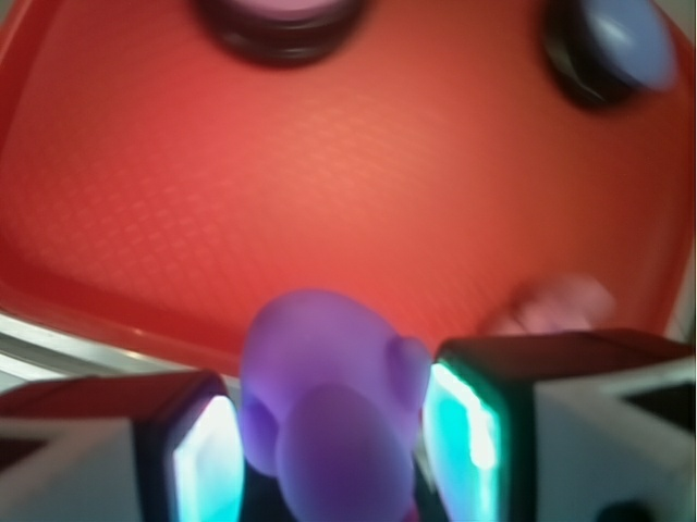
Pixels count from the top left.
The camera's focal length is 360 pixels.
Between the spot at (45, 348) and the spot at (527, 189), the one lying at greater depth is the spot at (527, 189).
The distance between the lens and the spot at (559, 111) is 20.7 centimeters.
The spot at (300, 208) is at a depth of 18.7 centimeters.
